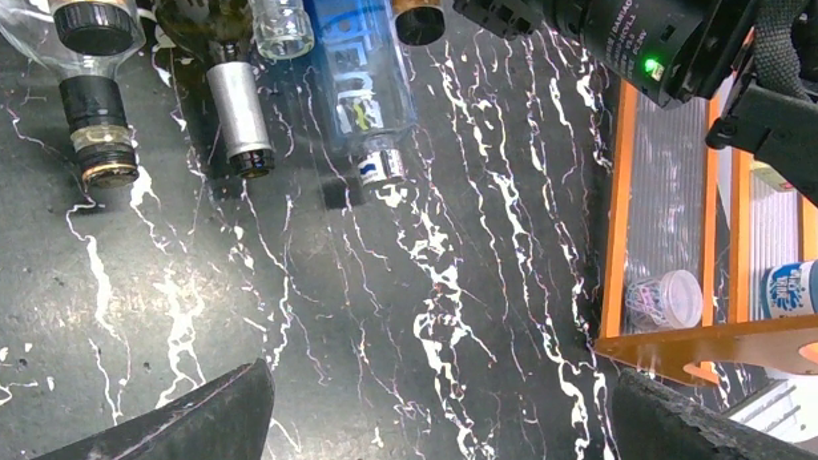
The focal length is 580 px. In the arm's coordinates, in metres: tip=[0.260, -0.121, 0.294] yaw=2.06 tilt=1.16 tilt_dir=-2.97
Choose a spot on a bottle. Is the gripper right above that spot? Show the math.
Bottle: at (367, 101)
Spot straight below the gripper: (185, 386)
Offset right in the image ~ 0.091 m
Offset up in the image ~ 0.202 m
Image right, in the arm's axes = (cos(yaw), sin(yaw)) = (cos(2.06), sin(2.06)) = (-0.470, 0.883)
Image up, in the arm's axes = (-sin(yaw), cos(yaw)) = (-0.883, -0.470)
Move = offset right * image right + offset up * image up = 0.091 * (-0.470, 0.883) + 0.202 * (-0.883, -0.470) = (-0.221, -0.015) m
Target = tip + move = (0.260, -0.121) + (-0.221, -0.015) = (0.039, -0.136) m
Distance to move = sqrt((-0.221)**2 + (-0.015)**2) = 0.222 m
Lined up (within 0.02 m)? 0.222 >= 0.02, so no
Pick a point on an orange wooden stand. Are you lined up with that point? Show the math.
Orange wooden stand: at (768, 343)
Spot straight below the gripper: (185, 386)
Offset right in the image ~ 0.411 m
Offset up in the image ~ 0.040 m
Image right, in the arm's axes = (cos(yaw), sin(yaw)) = (cos(2.06), sin(2.06)) = (-0.470, 0.883)
Image up, in the arm's axes = (-sin(yaw), cos(yaw)) = (-0.883, -0.470)
Move = offset right * image right + offset up * image up = 0.411 * (-0.470, 0.883) + 0.040 * (-0.883, -0.470) = (-0.228, 0.344) m
Target = tip + move = (0.260, -0.121) + (-0.228, 0.344) = (0.032, 0.223) m
Distance to move = sqrt((-0.228)**2 + 0.344**2) = 0.413 m
Lined up (within 0.02 m)? 0.413 >= 0.02, so no
